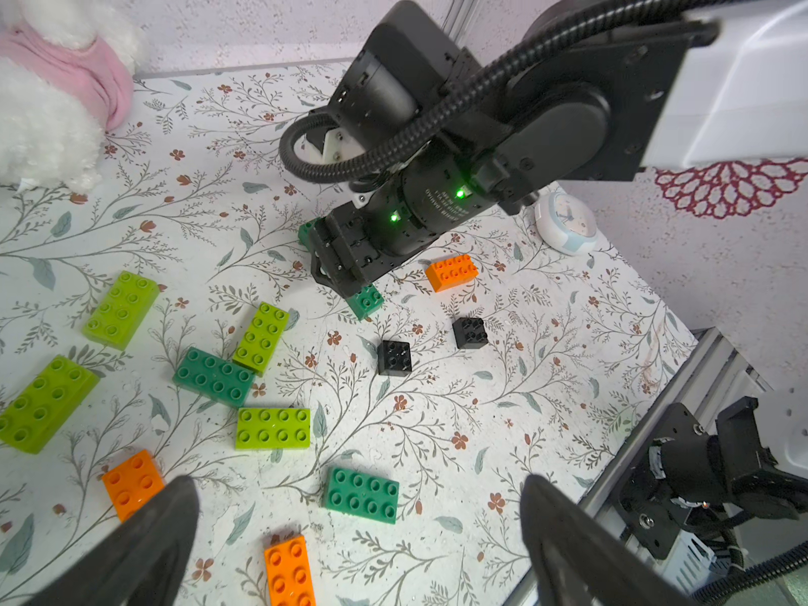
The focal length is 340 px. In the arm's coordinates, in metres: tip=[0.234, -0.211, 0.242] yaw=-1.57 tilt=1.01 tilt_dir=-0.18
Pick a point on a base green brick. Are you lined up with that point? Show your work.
Base green brick: pixel (26, 425)
Spot straight below the gripper: (288, 502)
Offset right in the image ≈ -0.201 m
Offset up in the image ≈ 0.046 m
Image right, in the arm's axes = (cos(yaw), sin(yaw)) = (cos(-1.57), sin(-1.57)) = (0.001, -1.000)
Image up, in the arm's axes = (-sin(yaw), cos(yaw)) = (1.000, 0.001)
Move = offset right · image right + offset up · image up = -0.201 · (0.001, -1.000) + 0.046 · (1.000, 0.001) = (0.046, 0.201) m
Goal = tip + move = (0.234, -0.211) + (0.046, 0.201) = (0.280, -0.010) m
Distance to move = √(0.046² + 0.201²) = 0.206 m
Lined up (within 0.02 m)? 0.206 ≥ 0.02, so no
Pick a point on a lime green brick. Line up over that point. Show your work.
Lime green brick: pixel (110, 329)
Spot straight below the gripper: (288, 502)
Offset right in the image ≈ -0.169 m
Offset up in the image ≈ 0.123 m
Image right, in the arm's axes = (cos(yaw), sin(yaw)) = (cos(-1.57), sin(-1.57)) = (0.001, -1.000)
Image up, in the arm's axes = (-sin(yaw), cos(yaw)) = (1.000, 0.001)
Move = offset right · image right + offset up · image up = -0.169 · (0.001, -1.000) + 0.123 · (1.000, 0.001) = (0.123, 0.169) m
Goal = tip + move = (0.234, -0.211) + (0.123, 0.169) = (0.357, -0.042) m
Distance to move = √(0.123² + 0.169²) = 0.209 m
Already lined up (within 0.02 m)? 0.209 ≥ 0.02, so no
